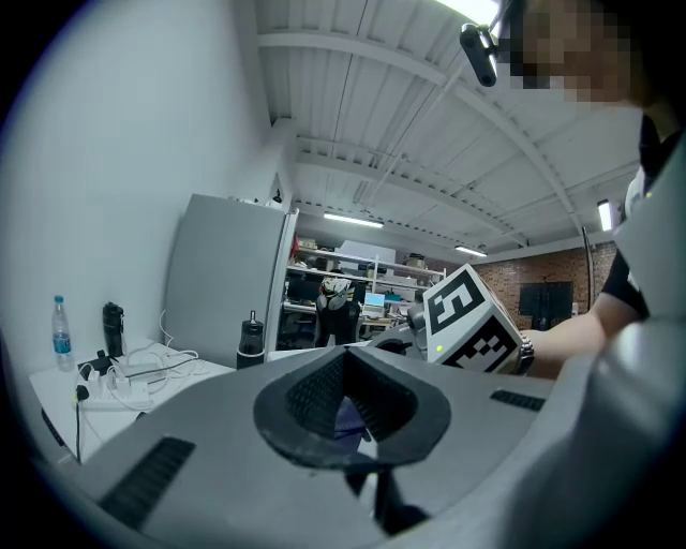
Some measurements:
Next, the distance between point (x=430, y=153) and point (x=309, y=133).
A: 0.7 meters
B: 1.5 meters
-> B
Depth of point (x=301, y=180) from the viewer?
A: 2.7 meters
B: 5.6 meters
-> A
Are the camera and point (x=236, y=307) separated by more than 0.4 meters?
A: No
B: Yes
-> B
Camera distance of point (x=430, y=153)?
A: 3.5 meters
B: 0.8 meters
C: 7.5 meters
D: 1.6 meters
-> D
